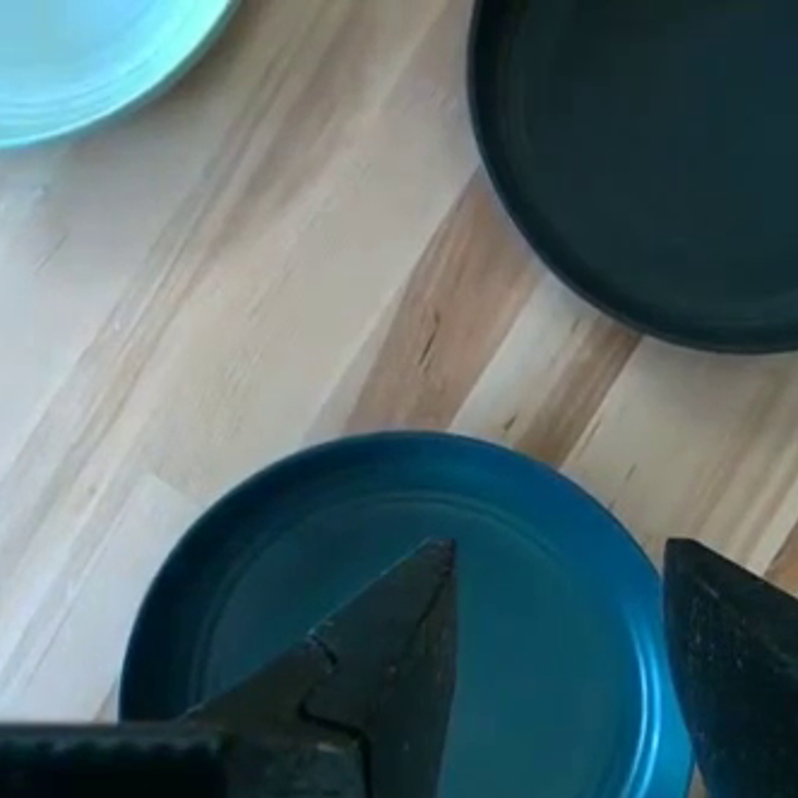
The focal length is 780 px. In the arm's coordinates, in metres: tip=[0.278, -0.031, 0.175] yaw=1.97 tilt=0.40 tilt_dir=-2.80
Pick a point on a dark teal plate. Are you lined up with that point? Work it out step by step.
Dark teal plate: at (568, 770)
Going straight down, the gripper lands at: (520, 514)
Error right in the picture: about 0.018 m
Error up in the picture: about -0.094 m
Picture right, in the arm's axes = (cos(yaw), sin(yaw)) = (cos(1.97), sin(1.97)) = (-0.389, 0.921)
Picture up, in the arm's axes = (-sin(yaw), cos(yaw)) = (-0.921, -0.389)
Move = error right * picture right + error up * picture up = 0.018 * (-0.389, 0.921) + (-0.094) * (-0.921, -0.389) = (0.080, 0.053) m
New position = tip + move = (0.278, -0.031) + (0.080, 0.053) = (0.358, 0.022) m
Distance to move = sqrt(0.080^2 + 0.053^2) = 0.096 m
Lined up (within 0.02 m)? 0.096 >= 0.02, so no
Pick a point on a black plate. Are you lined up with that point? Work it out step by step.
Black plate: at (748, 147)
Going straight down, the gripper lands at: (520, 514)
Error right in the picture: about 0.087 m
Error up in the picture: about 0.138 m
Picture right, in the arm's axes = (cos(yaw), sin(yaw)) = (cos(1.97), sin(1.97)) = (-0.389, 0.921)
Picture up, in the arm's axes = (-sin(yaw), cos(yaw)) = (-0.921, -0.389)
Move = error right * picture right + error up * picture up = 0.087 * (-0.389, 0.921) + 0.138 * (-0.921, -0.389) = (-0.161, 0.026) m
New position = tip + move = (0.278, -0.031) + (-0.161, 0.026) = (0.117, -0.005) m
Distance to move = sqrt((-0.161)^2 + 0.026^2) = 0.163 m
Lined up (within 0.02 m)? 0.163 >= 0.02, so no
